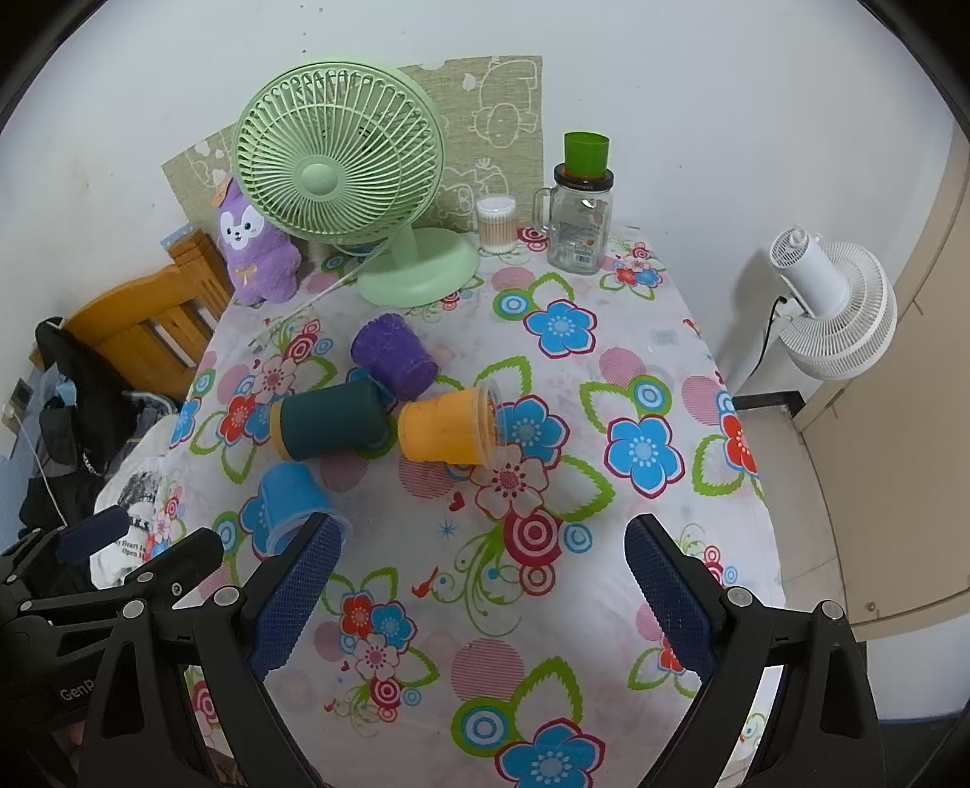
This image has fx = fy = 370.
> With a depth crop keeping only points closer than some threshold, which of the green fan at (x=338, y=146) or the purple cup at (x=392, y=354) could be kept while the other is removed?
The green fan
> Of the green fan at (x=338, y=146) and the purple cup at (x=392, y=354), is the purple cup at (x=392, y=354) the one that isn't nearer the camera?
Yes
